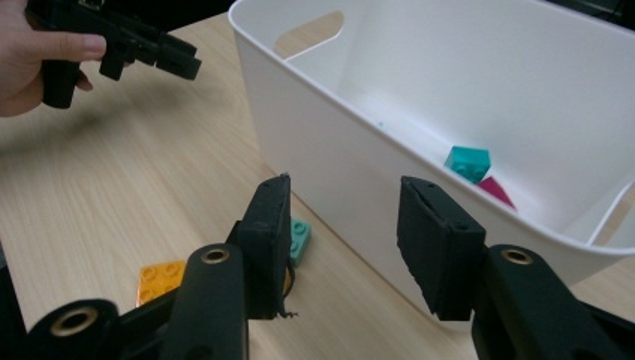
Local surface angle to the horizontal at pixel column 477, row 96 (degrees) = 87
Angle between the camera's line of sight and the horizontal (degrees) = 52
